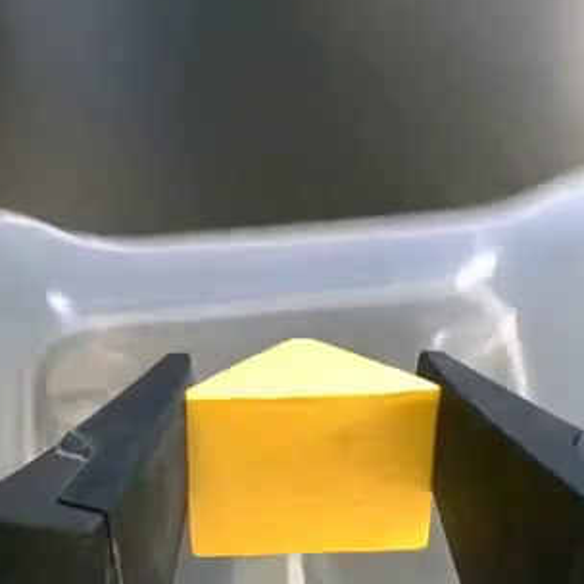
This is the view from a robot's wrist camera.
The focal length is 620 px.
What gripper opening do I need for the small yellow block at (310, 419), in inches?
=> 1.4 in
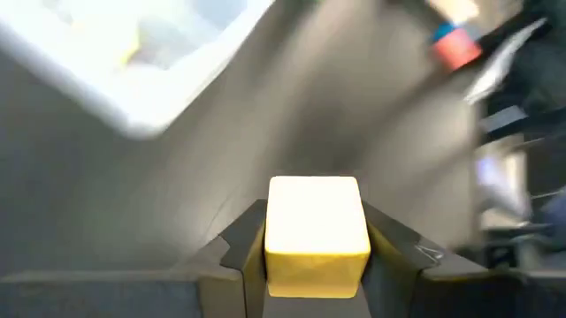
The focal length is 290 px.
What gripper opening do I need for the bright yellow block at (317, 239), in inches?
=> 1.1 in
